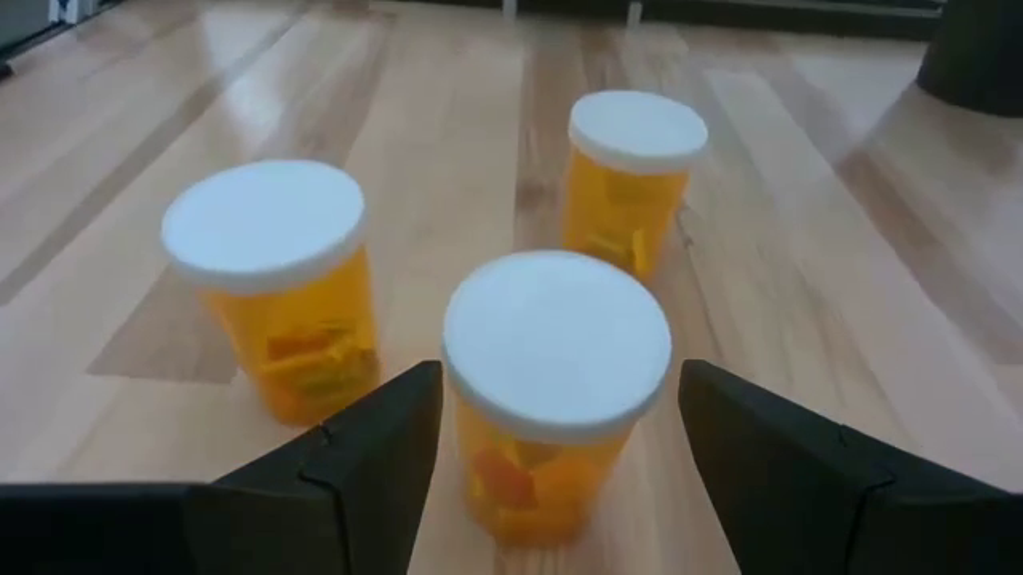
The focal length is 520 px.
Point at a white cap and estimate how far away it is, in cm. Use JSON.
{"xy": [555, 325], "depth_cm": 10.2}
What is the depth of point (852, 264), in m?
0.228
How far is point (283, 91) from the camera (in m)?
0.314
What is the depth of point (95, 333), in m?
0.176
